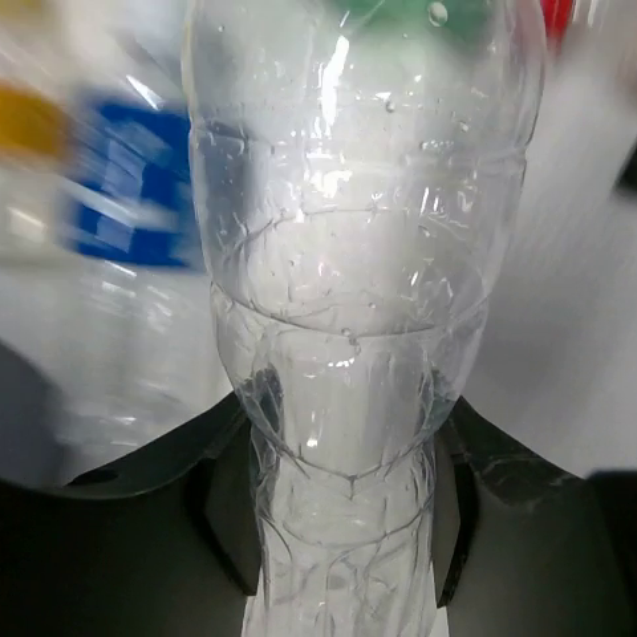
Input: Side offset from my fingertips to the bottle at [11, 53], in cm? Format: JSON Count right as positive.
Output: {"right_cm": -17.9}
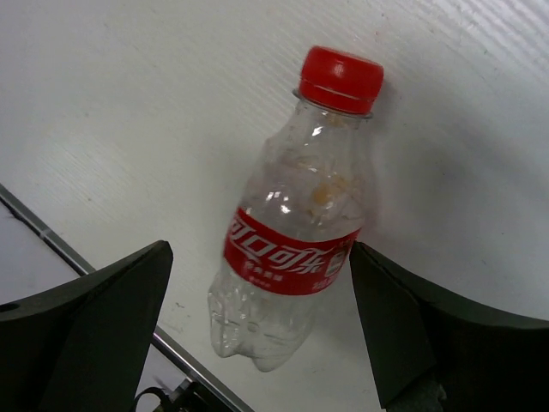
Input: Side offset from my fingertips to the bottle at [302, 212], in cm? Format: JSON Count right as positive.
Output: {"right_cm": 1.7}
